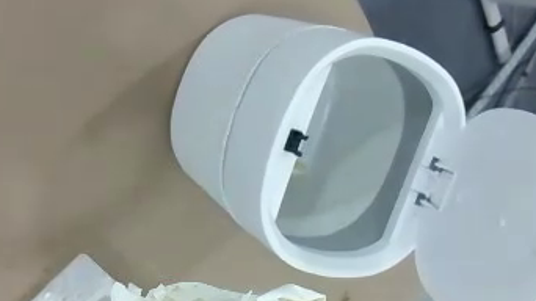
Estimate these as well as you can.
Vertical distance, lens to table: 36 cm
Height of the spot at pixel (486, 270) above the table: 20 cm
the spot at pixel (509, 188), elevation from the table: 19 cm
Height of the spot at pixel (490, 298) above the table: 21 cm
